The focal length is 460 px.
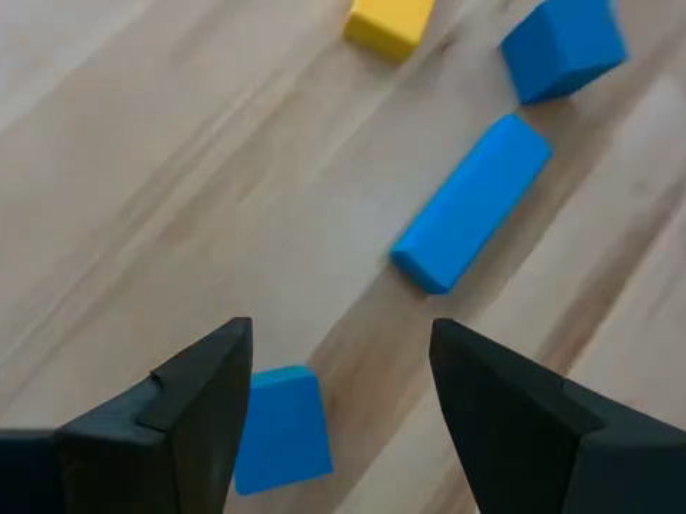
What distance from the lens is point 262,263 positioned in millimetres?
168

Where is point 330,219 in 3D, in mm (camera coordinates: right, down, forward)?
(-5, -14, 177)

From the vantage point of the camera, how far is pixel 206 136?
0.17m

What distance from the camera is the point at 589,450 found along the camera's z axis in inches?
2.38

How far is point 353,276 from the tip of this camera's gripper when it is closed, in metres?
0.07

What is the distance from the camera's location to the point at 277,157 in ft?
0.57

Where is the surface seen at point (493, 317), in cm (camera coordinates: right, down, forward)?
(6.0, 2.4, 19.0)

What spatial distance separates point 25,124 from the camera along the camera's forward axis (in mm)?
152

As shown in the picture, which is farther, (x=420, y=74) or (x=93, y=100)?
(x=420, y=74)

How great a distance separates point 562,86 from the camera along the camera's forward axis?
0.20m

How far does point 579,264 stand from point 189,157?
0.17 meters

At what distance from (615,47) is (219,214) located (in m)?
0.16

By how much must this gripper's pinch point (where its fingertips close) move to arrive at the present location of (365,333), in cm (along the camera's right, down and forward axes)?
(0.6, 0.9, 6.5)

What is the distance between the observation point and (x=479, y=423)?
0.283 feet

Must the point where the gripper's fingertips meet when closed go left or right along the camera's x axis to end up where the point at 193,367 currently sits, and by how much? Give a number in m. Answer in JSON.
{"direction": "left", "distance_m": 0.026}

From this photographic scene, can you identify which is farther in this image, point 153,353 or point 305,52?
point 305,52

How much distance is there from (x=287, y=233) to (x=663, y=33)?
21.0cm

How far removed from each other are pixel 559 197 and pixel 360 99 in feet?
0.31

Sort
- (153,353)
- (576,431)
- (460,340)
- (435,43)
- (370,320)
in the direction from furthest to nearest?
(435,43) → (370,320) → (153,353) → (460,340) → (576,431)

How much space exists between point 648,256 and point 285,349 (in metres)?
0.17

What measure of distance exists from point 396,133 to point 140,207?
0.10 meters

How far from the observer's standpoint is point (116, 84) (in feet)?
0.53

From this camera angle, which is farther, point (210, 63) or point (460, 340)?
point (210, 63)

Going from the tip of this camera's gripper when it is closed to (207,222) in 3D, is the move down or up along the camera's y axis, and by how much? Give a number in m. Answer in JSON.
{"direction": "up", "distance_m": 0.033}

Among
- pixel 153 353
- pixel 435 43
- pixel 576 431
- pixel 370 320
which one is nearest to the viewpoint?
pixel 576 431

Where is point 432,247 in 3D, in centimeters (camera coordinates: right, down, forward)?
(3.2, -0.3, 17.1)

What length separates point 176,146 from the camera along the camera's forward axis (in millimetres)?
165
